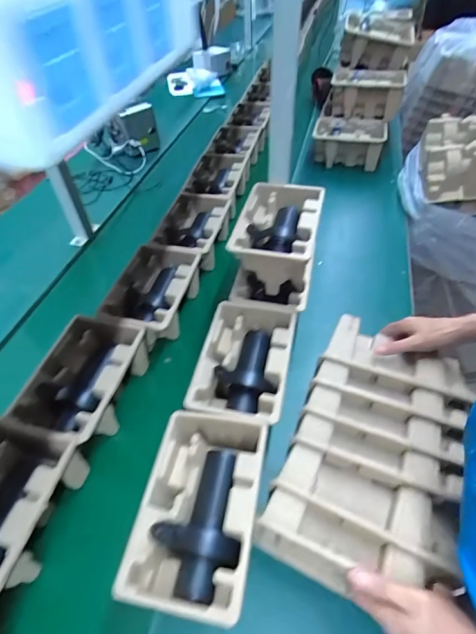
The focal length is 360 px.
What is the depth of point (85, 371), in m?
0.598
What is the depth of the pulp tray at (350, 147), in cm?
121.3
